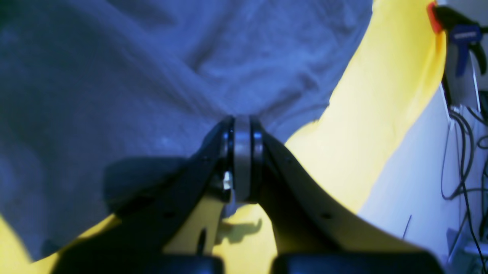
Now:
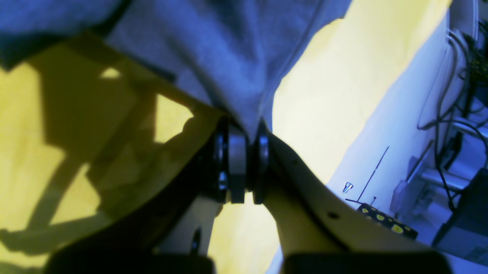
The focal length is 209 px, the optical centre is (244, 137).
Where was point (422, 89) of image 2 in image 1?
[433, 160]
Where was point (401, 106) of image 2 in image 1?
[412, 176]
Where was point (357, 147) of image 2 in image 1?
[370, 211]
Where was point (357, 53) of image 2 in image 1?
[345, 136]
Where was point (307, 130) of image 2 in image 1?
hidden
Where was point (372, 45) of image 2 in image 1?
[357, 130]
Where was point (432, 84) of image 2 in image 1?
[445, 155]
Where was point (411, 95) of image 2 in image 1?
[420, 165]
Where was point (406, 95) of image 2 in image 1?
[414, 166]
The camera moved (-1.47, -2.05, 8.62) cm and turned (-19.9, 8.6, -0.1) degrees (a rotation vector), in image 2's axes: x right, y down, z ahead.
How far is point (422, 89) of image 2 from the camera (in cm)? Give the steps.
Same point in image 1: (433, 160)
Lens distortion: small
With the camera's turn undone = (433, 160) rotated by (19.9, -8.6, 0.1) degrees = (386, 88)
Disparity in x = 386 - 422 = -36 px
Pixels from centre = 386 - 244 = 142 px
Depth = (focal length * move right - pixels from centre * move ahead) / disparity = (209 * (-1.47) - 142 * 8.62) / (-36) = (-307.23 - 1224.04) / (-36) = -1531.27 / (-36) = 42.5 cm
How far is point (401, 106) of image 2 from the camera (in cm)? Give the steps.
Same point in image 1: (412, 176)
Lens distortion: small
With the camera's turn undone = (412, 176) rotated by (19.9, -8.6, 0.1) degrees = (365, 103)
Disparity in x = 365 - 401 = -36 px
Pixels from centre = 365 - 244 = 121 px
Depth = (focal length * move right - pixels from centre * move ahead) / disparity = (209 * (-1.47) - 121 * 8.62) / (-36) = (-307.23 - 1043.02) / (-36) = -1350.25 / (-36) = 37.5 cm
